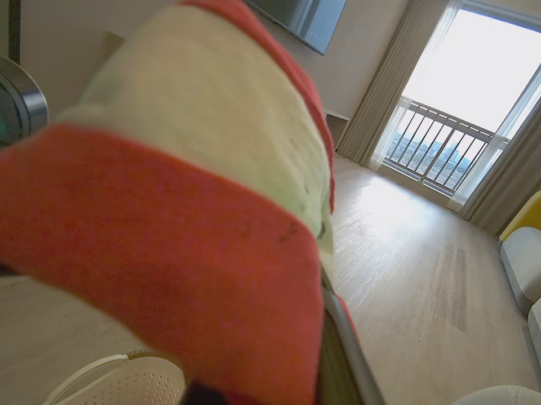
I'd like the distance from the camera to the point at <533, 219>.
204.0 centimetres
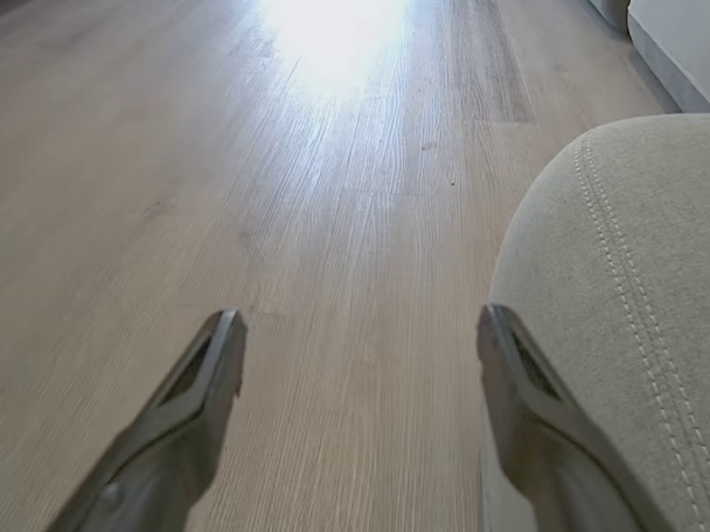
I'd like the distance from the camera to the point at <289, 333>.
69.8 centimetres
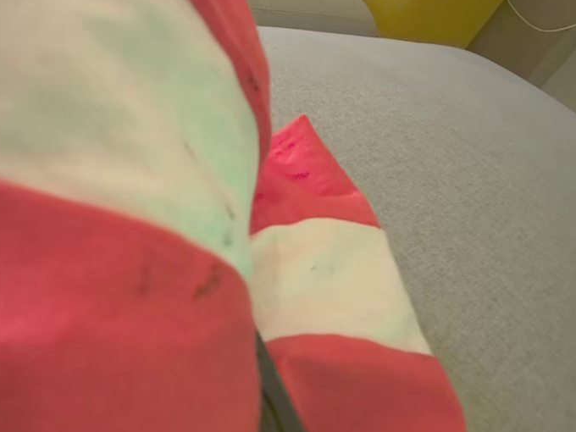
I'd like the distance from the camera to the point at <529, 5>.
89.6 centimetres
